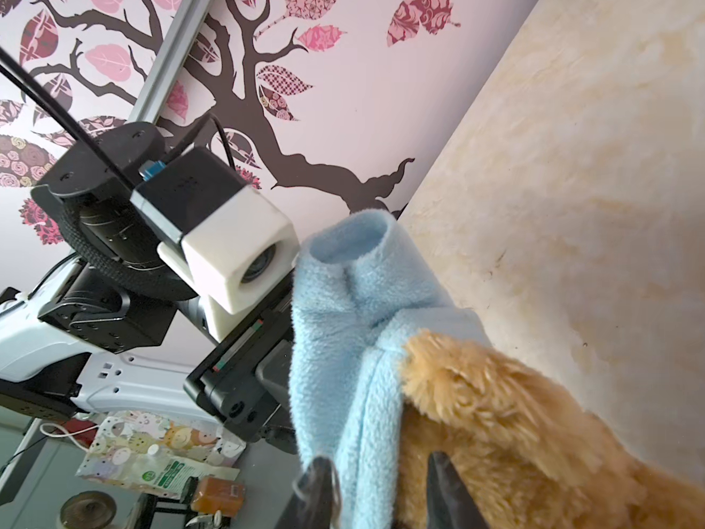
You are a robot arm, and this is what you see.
(1) how far away is the surface at (103,406) from the camera in this shot
Report lengths in centimeters. Tell me briefly.
Solution: Roughly 43 cm from the viewpoint.
(2) From the viewpoint of this shot, is the surface at (124,280) under 9.8 cm away? (yes/no)
Solution: No.
(3) For this image, determine the depth of the surface at (135,107). Report lengths in centimeters. Tell me briefly.
Solution: Close to 57 cm.
(4) Pick the nearer of the surface at (449,154) and the surface at (304,332). Answer in a sentence.
Solution: The surface at (304,332) is the nearer one.
